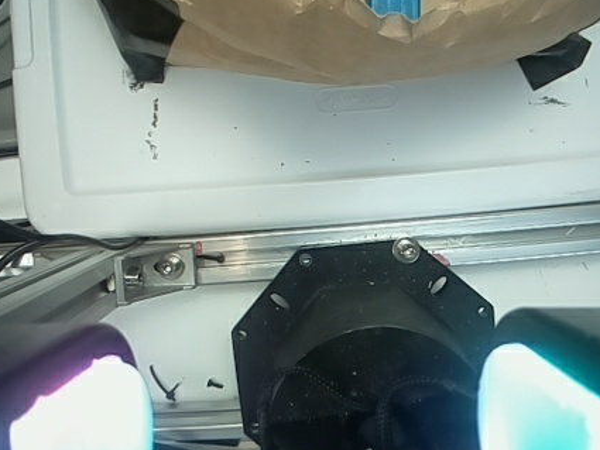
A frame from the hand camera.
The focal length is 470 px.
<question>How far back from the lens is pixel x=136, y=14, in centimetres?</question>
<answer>21.4cm.</answer>
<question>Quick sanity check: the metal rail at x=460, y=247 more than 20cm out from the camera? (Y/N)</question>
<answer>Y</answer>
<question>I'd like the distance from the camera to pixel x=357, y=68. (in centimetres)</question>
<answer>17.5cm.</answer>
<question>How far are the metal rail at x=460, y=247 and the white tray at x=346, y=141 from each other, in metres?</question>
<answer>0.096m or so.</answer>
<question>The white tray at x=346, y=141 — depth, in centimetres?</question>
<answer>I'd estimate 28.3cm.</answer>
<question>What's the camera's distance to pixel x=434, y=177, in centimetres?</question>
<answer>I'd say 28.2cm.</answer>
